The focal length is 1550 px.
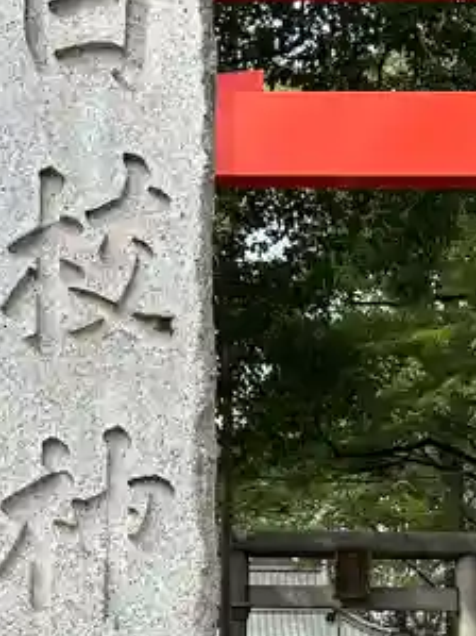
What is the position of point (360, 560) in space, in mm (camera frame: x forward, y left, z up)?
(17033, -1348, -2665)

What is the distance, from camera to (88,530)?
3.64 m

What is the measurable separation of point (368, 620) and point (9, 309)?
36800 millimetres

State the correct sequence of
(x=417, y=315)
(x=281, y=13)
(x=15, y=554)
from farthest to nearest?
(x=417, y=315) > (x=281, y=13) > (x=15, y=554)

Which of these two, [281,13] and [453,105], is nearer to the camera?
[453,105]

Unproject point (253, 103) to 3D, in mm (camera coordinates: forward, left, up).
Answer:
(7543, -74, 1020)

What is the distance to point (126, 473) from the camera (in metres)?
3.69

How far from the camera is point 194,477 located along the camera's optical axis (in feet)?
12.1

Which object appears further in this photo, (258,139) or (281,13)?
(281,13)

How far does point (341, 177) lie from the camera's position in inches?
298

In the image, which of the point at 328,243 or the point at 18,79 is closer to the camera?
the point at 18,79

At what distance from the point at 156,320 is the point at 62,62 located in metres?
0.71

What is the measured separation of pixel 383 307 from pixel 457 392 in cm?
198

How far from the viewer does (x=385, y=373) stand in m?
16.4

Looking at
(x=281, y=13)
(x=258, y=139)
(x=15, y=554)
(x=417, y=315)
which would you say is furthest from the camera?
(x=417, y=315)

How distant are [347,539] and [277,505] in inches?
330

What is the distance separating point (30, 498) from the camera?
3667mm

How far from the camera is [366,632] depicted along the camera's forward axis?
39888 millimetres

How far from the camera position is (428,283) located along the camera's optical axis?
16.7m

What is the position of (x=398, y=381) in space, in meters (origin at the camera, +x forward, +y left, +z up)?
(18.12, -1.86, -0.74)

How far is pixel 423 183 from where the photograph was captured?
767 centimetres

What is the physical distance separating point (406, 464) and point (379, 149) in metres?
15.3

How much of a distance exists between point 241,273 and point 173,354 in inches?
364
